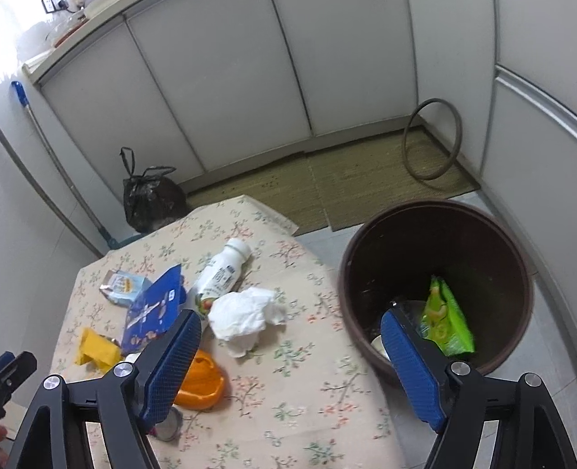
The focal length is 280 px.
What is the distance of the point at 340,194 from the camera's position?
0.83 m

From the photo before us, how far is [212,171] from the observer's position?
969 millimetres

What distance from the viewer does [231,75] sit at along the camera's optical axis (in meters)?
0.72

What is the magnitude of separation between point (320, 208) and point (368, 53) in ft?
1.70

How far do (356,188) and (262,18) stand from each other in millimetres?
582

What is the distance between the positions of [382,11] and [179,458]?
3.584 feet

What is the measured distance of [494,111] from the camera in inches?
18.19

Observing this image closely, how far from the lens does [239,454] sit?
24.7 cm

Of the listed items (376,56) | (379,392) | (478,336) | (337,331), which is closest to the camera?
(379,392)

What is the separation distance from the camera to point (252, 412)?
27.9cm

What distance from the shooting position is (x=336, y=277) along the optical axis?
38.3cm

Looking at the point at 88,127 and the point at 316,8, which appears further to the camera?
the point at 88,127

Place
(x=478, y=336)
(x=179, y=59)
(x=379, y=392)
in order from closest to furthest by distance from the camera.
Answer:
(x=379, y=392)
(x=478, y=336)
(x=179, y=59)

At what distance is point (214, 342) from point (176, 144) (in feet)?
2.41

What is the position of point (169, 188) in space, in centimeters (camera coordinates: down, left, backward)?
(-15.3, 39.0, -84.9)

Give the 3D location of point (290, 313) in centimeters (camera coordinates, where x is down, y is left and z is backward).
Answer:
(10.3, -0.3, -35.3)

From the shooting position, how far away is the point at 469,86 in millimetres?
515

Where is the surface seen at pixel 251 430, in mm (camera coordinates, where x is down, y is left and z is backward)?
(228, 43, -264)

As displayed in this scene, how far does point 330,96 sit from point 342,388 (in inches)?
32.31

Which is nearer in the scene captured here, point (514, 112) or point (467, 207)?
point (467, 207)

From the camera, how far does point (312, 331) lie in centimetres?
32.9

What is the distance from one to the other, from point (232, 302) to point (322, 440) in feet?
0.64

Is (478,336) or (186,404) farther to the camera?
(478,336)
